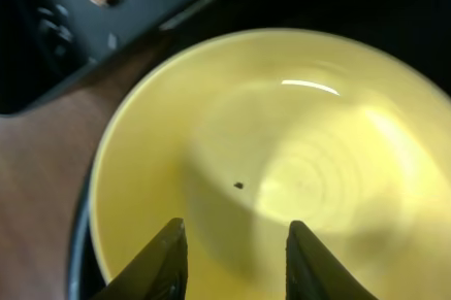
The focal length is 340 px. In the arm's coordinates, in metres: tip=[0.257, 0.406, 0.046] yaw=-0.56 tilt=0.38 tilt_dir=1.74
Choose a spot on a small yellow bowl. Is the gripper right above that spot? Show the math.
Small yellow bowl: pixel (282, 128)
Spot straight below the gripper: (255, 187)
Gap right in the picture ≈ 0.010 m
Gap up in the picture ≈ 0.025 m
Picture right, in the arm's axes = (cos(yaw), sin(yaw)) = (cos(-0.56), sin(-0.56)) = (0.847, -0.531)
Picture up, in the arm's axes = (-sin(yaw), cos(yaw)) = (0.531, 0.847)
Move = gap right · picture right + gap up · picture up = 0.010 · (0.847, -0.531) + 0.025 · (0.531, 0.847) = (0.022, 0.016) m
Goal = tip + move = (0.257, 0.406) + (0.022, 0.016) = (0.279, 0.422) m
Distance to move = √(0.022² + 0.016²) = 0.027 m
Lined up (within 0.02 m)? 0.027 ≥ 0.02, so no
